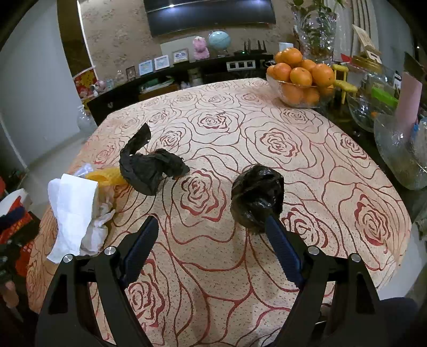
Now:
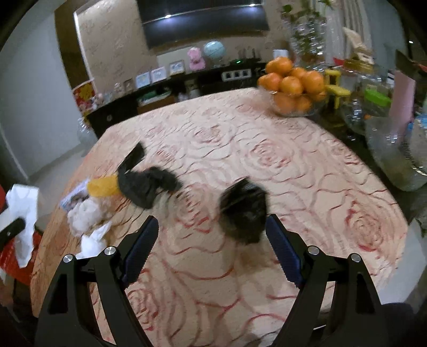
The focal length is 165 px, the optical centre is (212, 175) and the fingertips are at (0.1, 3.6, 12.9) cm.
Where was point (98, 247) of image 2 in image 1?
[98, 233]
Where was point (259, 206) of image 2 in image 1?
[275, 193]
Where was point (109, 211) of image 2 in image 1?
[109, 197]
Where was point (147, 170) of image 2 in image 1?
[152, 154]
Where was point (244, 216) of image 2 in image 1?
[259, 204]
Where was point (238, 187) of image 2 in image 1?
[253, 173]
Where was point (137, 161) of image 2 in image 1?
[141, 144]
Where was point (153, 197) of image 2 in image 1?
[157, 183]
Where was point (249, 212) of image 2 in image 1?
[264, 199]
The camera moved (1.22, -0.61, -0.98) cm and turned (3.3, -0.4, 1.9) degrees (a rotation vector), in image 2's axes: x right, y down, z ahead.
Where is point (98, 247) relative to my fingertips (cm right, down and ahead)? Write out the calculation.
Match in image 1: (98, 233)
Lens distortion: too large to triangulate
Depth: about 15.4 cm
Right of the camera: about -14.1 cm
Down from the camera: about 8.8 cm
From the fingertips = (right, down, depth) - fingertips = (-14.1, 8.8, 15.4) - (0.1, 3.6, 12.9) = (-14.2, 5.2, 2.5) cm
Between the fingers? no
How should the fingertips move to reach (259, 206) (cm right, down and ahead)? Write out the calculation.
Match in image 1: (275, 193)
Lens distortion: small
Corrected for the turn = (275, 193) rotated by (-3.3, 0.4, -1.9) degrees = (278, 201)
Disparity in x = 278 - 259 = 19 px
Pixels from centre = 278 - 212 = 66 px
Depth = (focal length * move right - pixels from centre * move ahead) / disparity = (165 * 1.22 - 66 * (-0.98)) / 19 = (201.3 - (-64.68)) / 19 = 265.98 / 19 = 14.0 cm
Right of the camera: about 4.2 cm
Down from the camera: about 2.7 cm
From the fingertips = (right, down, depth) - fingertips = (4.2, 2.7, 14.0) - (0.1, 3.6, 12.9) = (4.1, -0.9, 1.1) cm
Between the fingers? maybe
